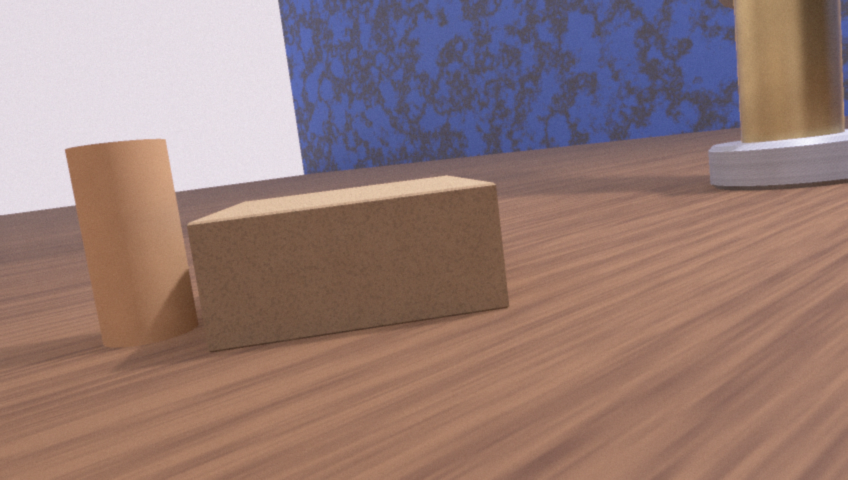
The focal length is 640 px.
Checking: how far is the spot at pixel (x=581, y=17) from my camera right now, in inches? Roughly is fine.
118 in
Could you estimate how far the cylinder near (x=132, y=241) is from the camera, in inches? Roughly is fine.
10 in
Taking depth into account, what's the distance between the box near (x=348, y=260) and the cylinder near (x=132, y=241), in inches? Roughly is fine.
3 in
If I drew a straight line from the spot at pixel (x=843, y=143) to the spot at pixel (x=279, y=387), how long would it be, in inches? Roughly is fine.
18 in
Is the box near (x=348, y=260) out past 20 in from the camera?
no
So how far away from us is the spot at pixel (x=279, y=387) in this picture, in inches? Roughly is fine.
7 in
